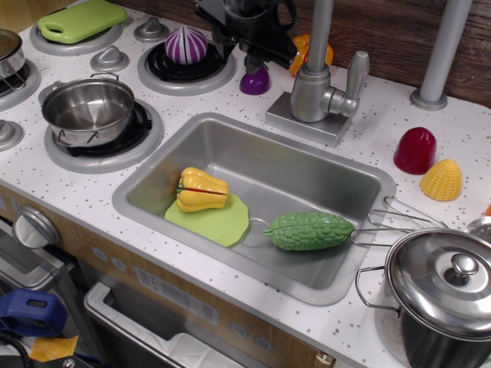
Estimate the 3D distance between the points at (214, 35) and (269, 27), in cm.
5.3
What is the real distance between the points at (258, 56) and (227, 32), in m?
0.04
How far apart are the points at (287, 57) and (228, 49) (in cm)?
8.2
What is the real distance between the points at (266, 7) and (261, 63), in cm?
9.0
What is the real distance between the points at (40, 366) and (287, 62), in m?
0.30
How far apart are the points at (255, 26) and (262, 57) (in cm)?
4.3
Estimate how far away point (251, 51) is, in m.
0.41
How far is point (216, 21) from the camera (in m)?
0.41
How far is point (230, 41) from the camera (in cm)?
44.7
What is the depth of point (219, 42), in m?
0.43
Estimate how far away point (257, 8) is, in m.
0.35
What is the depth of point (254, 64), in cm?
43.0
